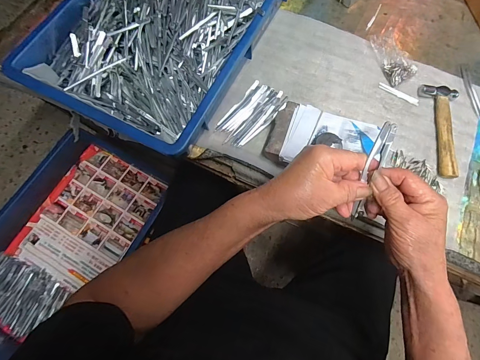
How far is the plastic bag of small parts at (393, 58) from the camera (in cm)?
48.6
